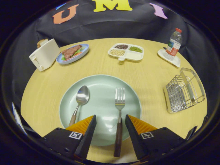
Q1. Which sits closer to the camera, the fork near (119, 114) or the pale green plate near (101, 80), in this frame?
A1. the fork

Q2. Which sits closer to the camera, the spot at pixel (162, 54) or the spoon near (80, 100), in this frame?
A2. the spoon near (80, 100)

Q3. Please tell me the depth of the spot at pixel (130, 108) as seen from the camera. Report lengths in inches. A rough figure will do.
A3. 6 inches

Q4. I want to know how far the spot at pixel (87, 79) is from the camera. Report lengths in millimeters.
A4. 202 millimeters

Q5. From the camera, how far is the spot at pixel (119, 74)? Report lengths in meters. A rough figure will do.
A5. 0.24 meters

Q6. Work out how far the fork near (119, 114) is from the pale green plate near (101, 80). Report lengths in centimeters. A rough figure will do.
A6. 12 centimeters

